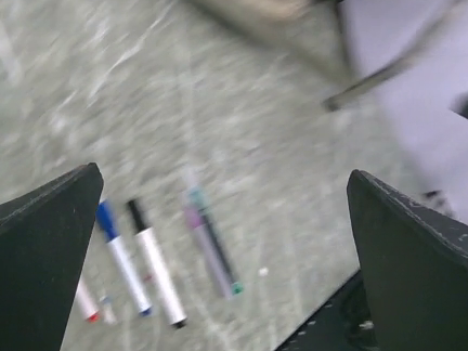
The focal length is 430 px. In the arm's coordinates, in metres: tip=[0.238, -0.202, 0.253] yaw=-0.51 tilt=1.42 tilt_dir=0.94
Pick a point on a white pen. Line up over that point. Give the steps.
White pen: at (145, 233)
Spot straight below the gripper: (26, 270)
Gap right in the image ≈ 0.093 m
Gap up in the image ≈ 0.043 m
Image right, in the arm's axes = (cos(yaw), sin(yaw)) = (cos(-0.51), sin(-0.51)) = (0.873, -0.488)
Image up, in the arm's axes = (-sin(yaw), cos(yaw)) = (0.488, 0.873)
Move = gap right * image right + gap up * image up = 0.093 * (0.873, -0.488) + 0.043 * (0.488, 0.873) = (0.102, -0.008) m
Target = tip + move = (0.238, -0.202) + (0.102, -0.008) = (0.340, -0.210) m
Distance to move = sqrt(0.102^2 + (-0.008)^2) = 0.102 m
Lined up before the move (within 0.02 m)? 0.102 >= 0.02, so no
